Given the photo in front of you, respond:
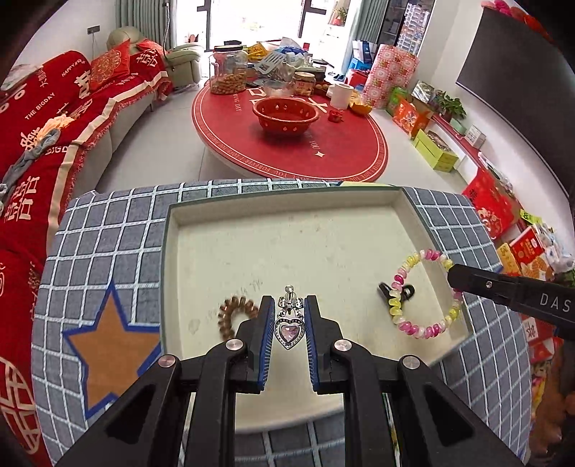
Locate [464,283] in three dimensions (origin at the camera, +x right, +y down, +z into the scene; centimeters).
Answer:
(12.7, 2.7, 12.3)

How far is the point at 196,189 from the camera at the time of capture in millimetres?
260

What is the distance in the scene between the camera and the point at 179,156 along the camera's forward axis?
1.123m

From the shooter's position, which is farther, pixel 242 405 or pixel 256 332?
pixel 242 405

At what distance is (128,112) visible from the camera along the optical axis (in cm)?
93.0

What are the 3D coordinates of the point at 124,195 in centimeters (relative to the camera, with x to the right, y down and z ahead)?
(-22.9, -6.9, 24.0)

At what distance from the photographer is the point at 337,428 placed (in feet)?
0.466

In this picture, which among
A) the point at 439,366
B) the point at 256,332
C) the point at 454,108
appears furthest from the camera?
the point at 454,108

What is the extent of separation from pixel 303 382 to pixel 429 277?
0.192 metres

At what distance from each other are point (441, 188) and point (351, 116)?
1.080 m

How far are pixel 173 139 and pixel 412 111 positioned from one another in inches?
79.19

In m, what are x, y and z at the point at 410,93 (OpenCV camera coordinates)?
(1.284, -1.627, 1.696)

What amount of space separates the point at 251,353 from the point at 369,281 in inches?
6.87

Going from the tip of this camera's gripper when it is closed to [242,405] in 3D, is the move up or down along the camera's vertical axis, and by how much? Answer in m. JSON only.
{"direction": "down", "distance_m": 0.097}

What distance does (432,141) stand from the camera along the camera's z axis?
53.92 inches

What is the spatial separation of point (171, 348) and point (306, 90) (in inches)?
37.15

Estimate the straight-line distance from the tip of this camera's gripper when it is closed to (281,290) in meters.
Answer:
0.074

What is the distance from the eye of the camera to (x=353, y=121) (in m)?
0.686

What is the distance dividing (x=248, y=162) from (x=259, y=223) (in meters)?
0.297

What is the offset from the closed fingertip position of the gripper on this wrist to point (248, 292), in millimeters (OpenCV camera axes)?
(-38, 8, 68)

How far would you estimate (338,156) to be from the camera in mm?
541

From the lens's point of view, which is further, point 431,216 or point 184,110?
point 184,110

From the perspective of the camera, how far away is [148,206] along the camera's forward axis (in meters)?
0.240

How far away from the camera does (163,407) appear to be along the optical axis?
4.4 cm

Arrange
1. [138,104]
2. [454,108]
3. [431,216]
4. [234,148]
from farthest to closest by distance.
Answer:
[454,108]
[138,104]
[234,148]
[431,216]

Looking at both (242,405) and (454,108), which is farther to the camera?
(454,108)

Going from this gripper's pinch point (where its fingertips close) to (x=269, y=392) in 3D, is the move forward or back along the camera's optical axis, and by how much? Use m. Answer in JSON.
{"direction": "forward", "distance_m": 0.023}
